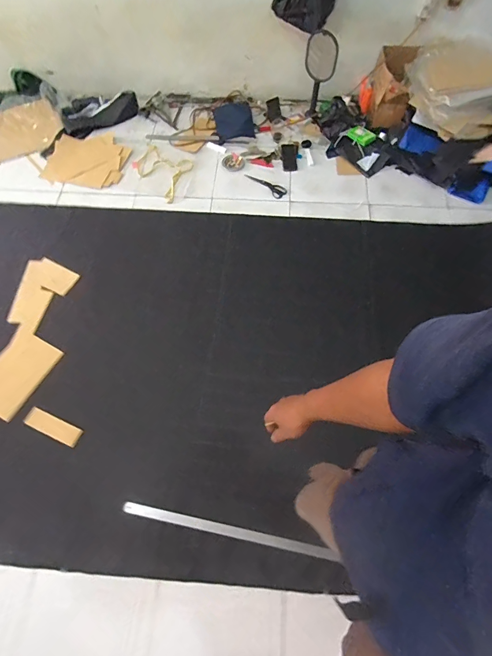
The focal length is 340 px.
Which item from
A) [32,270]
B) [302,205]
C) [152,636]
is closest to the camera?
[152,636]

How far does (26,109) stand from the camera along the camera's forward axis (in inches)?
73.60

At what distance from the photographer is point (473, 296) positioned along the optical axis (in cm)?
186.5

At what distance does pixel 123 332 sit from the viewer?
1591 mm

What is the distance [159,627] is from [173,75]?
2.572m

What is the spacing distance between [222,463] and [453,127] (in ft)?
6.185

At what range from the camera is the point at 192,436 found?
128.6 cm

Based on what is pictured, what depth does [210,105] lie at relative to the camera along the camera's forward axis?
6.562ft

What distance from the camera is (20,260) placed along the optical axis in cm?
163.5

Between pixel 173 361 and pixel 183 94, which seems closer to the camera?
pixel 173 361

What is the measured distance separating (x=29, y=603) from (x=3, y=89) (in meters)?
2.457

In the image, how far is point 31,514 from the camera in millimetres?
1163

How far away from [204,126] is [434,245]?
1415mm

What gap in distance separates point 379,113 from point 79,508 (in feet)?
7.546

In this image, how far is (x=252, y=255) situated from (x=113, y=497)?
1297mm

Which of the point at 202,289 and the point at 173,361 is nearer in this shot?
the point at 173,361

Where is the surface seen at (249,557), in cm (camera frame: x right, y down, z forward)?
(1.2, 74.8, 112.0)

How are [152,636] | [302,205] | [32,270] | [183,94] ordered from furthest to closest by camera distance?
1. [183,94]
2. [302,205]
3. [32,270]
4. [152,636]

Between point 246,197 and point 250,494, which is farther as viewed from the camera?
point 246,197

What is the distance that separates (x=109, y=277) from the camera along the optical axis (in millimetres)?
1698

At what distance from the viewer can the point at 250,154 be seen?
72.74 inches

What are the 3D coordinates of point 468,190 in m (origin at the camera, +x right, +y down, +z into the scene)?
(1.130, -0.696, 1.741)

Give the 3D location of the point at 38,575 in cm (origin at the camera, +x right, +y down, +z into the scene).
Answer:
(-65.5, 77.9, 108.3)
